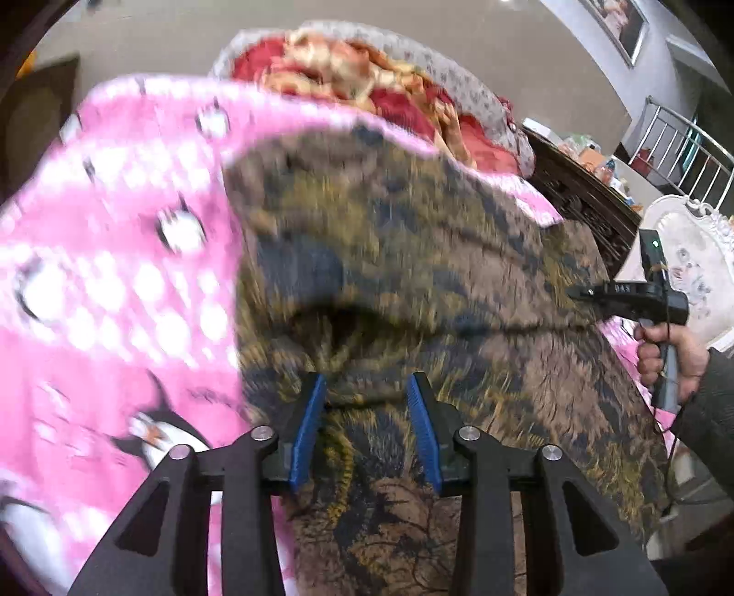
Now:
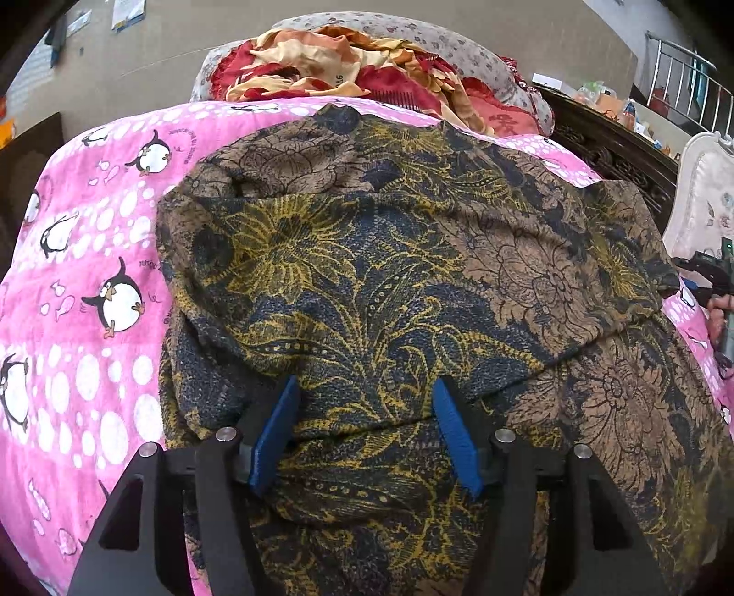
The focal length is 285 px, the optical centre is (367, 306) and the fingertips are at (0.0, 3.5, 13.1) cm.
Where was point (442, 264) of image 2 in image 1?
[433, 254]
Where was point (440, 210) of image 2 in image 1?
[433, 219]
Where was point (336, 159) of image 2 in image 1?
[363, 165]
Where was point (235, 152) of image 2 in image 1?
[291, 140]
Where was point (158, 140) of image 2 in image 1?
[218, 109]
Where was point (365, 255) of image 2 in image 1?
[382, 235]
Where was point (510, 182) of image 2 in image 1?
[486, 210]
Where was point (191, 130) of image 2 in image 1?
[250, 110]
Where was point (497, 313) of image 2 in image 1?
[468, 290]
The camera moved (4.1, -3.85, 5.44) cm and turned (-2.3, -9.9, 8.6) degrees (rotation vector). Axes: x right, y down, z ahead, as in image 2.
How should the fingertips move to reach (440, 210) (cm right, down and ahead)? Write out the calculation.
In image 1: (433, 219)
Lens distortion: small
Corrected for the turn = (433, 219) rotated by (2.3, 9.9, -8.6) degrees = (473, 188)
Disparity in x = 473 - 440 = 33 px
Pixels from centre = 473 - 367 = 106 px
Depth = (focal length × move right - pixels from centre × move ahead) / disparity = (285 × 4.1 - 106 × 5.44) / 33 = (1168.5 - 576.64) / 33 = 591.86 / 33 = 17.9 cm
Right of the camera ≈ 4.9 cm
Down from the camera ≈ -6.5 cm
Offset = (right, down, depth) - fingertips = (4.9, -6.5, 17.9) - (0.0, 3.5, 13.1) = (4.9, -10.0, 4.8) cm
Between the fingers? no
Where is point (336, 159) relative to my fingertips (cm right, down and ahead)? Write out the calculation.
In image 1: (363, 165)
Lens distortion: large, but it mostly cancels out here
Corrected for the turn = (363, 165) rotated by (2.3, 9.9, -8.6) degrees = (390, 148)
Disparity in x = 390 - 336 = 54 px
Pixels from centre = 390 - 367 = 23 px
Depth = (focal length × move right - pixels from centre × move ahead) / disparity = (285 × 4.1 - 23 × 5.44) / 54 = (1168.5 - 125.12) / 54 = 1043.38 / 54 = 19.3 cm
Right of the camera ≈ -2.3 cm
Down from the camera ≈ -11.1 cm
Offset = (right, down, depth) - fingertips = (-2.3, -11.1, 19.3) - (0.0, 3.5, 13.1) = (-2.3, -14.6, 6.2) cm
Between the fingers? no
